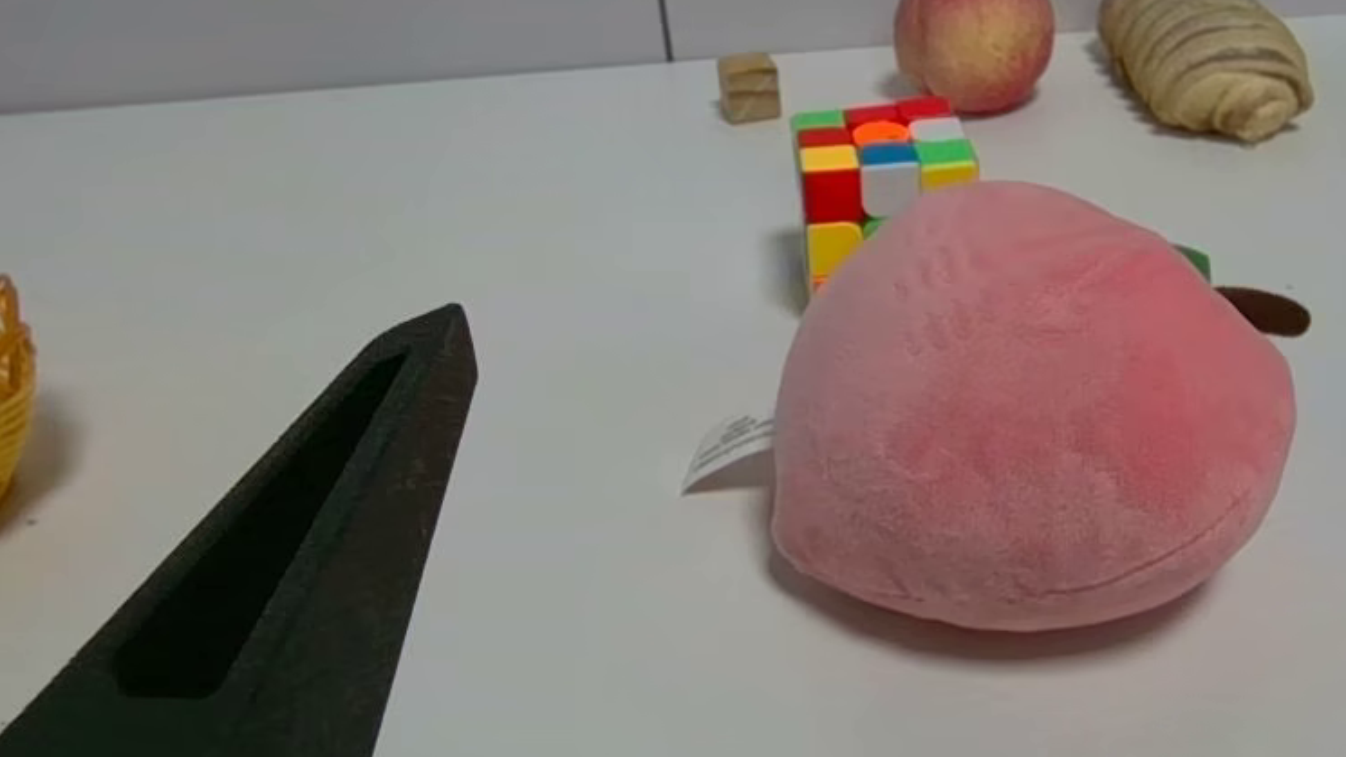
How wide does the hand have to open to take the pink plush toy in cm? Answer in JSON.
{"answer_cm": 11.2}
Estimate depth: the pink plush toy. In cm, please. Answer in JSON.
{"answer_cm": 23.5}
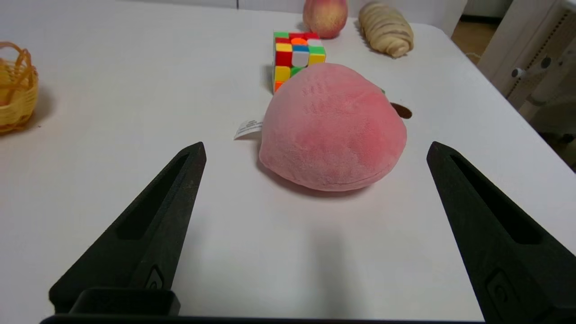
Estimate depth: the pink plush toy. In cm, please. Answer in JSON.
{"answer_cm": 20.8}
